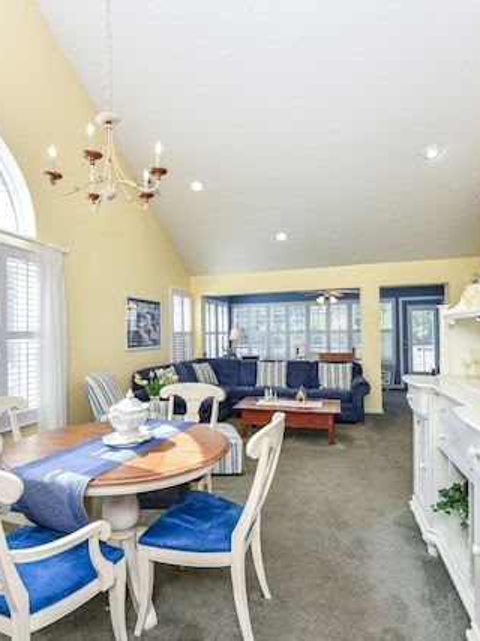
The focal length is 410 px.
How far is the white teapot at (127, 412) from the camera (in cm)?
210.9
